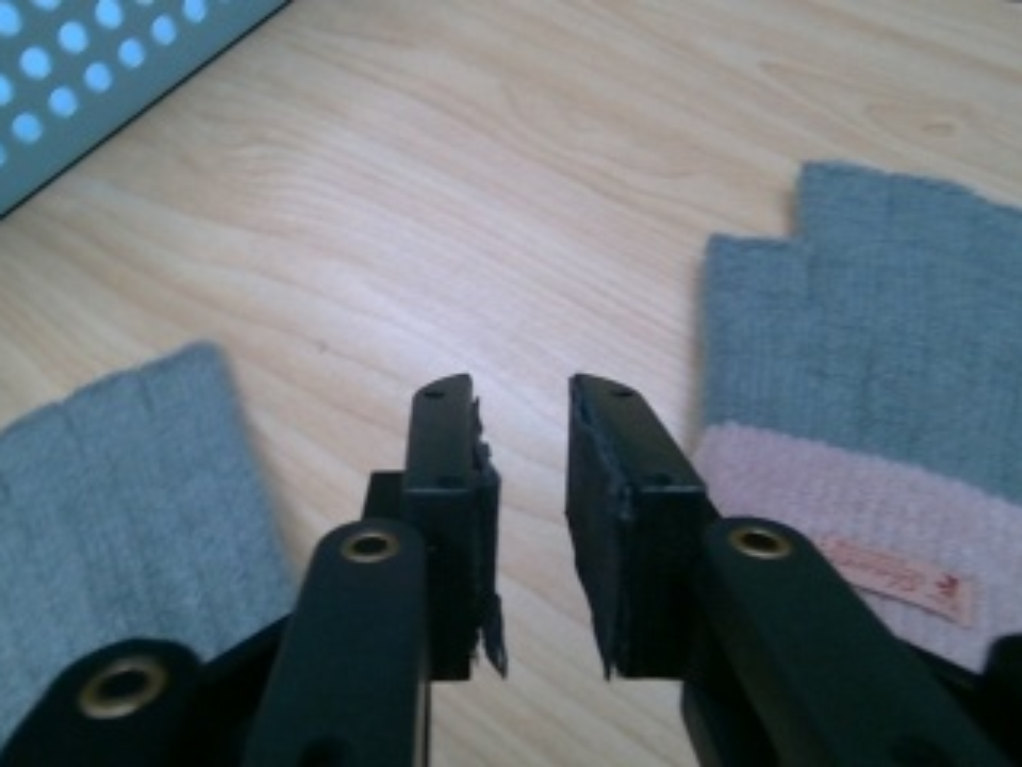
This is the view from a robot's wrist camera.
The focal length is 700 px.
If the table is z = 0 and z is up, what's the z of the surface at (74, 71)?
3.1 centimeters

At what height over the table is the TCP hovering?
7.3 centimeters

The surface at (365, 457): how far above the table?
0.0 centimeters

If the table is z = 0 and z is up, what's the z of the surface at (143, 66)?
1.9 centimeters

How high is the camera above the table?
17.6 centimeters

